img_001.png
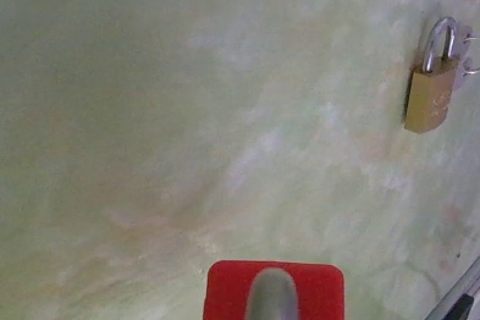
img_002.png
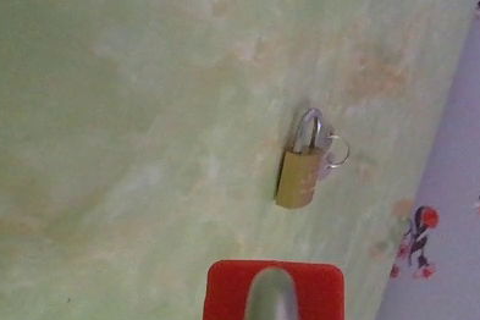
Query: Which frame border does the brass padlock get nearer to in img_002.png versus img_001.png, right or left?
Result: left
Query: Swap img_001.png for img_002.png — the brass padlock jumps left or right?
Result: left
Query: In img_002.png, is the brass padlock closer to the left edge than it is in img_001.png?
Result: yes
